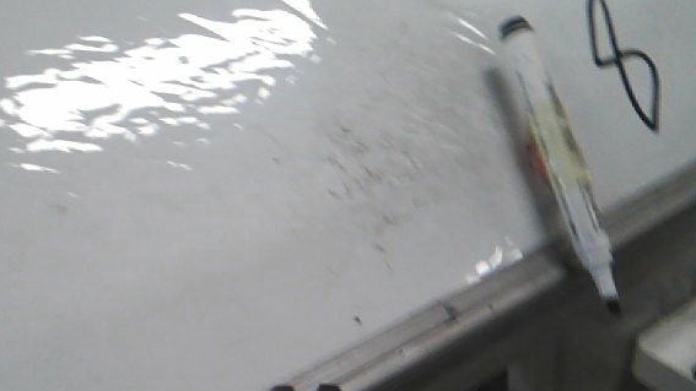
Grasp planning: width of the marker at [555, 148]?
1.8cm
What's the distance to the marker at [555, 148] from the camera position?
28.2cm
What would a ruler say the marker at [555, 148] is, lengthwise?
14.7cm
